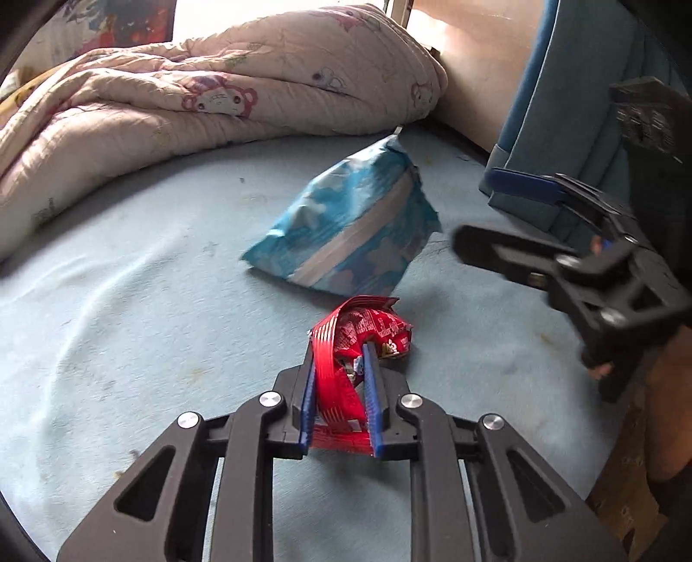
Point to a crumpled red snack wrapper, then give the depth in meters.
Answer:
(358, 341), 0.119 meters

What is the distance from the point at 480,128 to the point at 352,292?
50.8 centimetres

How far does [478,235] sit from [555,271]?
0.033 meters

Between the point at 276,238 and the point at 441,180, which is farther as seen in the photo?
the point at 441,180

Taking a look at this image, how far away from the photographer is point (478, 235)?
0.294ft

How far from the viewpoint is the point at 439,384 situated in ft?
0.458

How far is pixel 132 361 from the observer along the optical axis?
117 mm

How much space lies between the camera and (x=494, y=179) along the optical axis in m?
0.158

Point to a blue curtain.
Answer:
(563, 109)

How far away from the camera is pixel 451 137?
505 millimetres

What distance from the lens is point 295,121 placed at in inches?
13.06

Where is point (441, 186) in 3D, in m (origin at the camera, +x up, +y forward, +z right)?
(0.134, 0.319, 0.131)

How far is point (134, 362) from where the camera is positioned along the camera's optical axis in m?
0.117

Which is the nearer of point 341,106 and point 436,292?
point 436,292

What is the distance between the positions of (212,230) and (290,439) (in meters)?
0.189

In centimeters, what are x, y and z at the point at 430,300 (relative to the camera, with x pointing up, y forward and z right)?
(-0.9, 18.2, 6.2)

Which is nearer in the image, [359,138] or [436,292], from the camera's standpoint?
[436,292]

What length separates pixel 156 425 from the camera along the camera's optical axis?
9.9 cm

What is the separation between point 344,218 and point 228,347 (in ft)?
0.322

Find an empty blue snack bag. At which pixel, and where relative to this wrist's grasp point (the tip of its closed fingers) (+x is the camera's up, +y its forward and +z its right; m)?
[350,228], offset (0.068, 0.017, 0.004)

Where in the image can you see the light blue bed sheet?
[130, 303]
